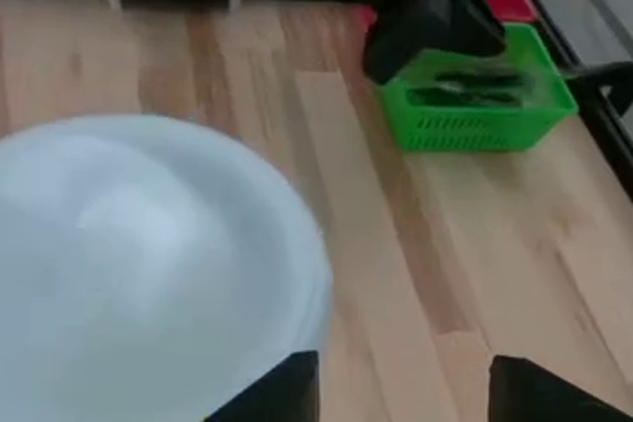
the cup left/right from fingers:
70 millimeters left
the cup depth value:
142 millimeters
